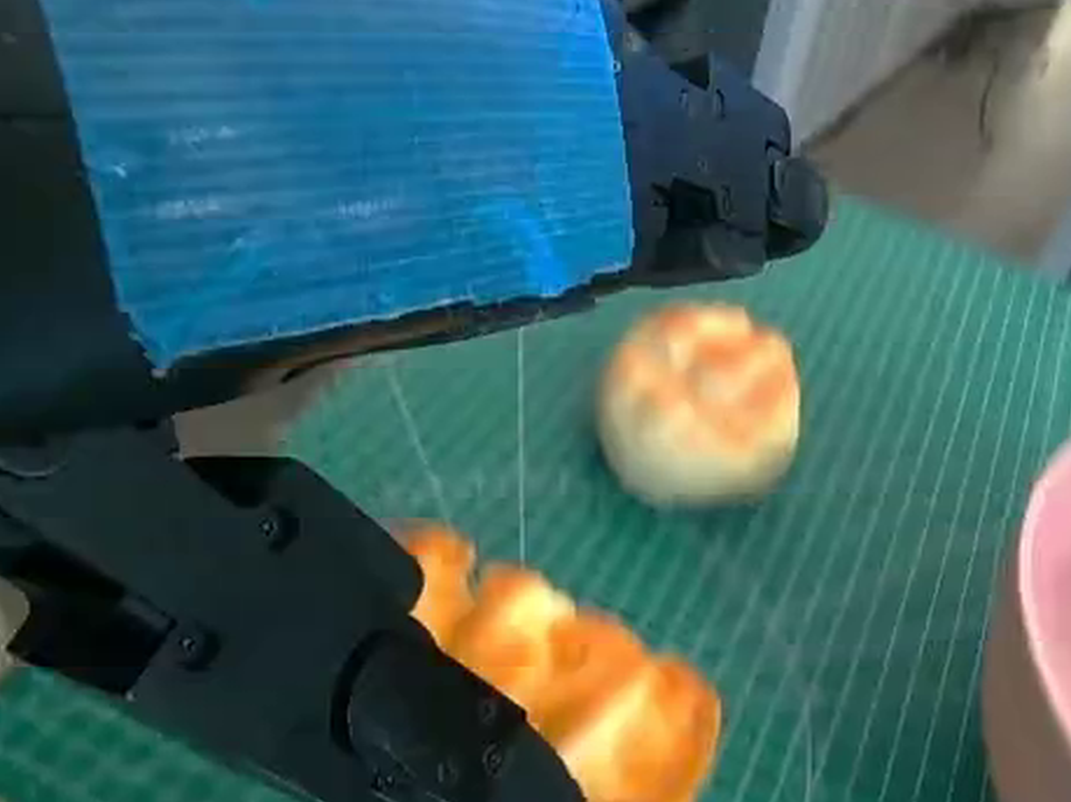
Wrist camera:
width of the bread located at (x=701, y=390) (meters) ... 0.071
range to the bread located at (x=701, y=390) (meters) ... 0.310
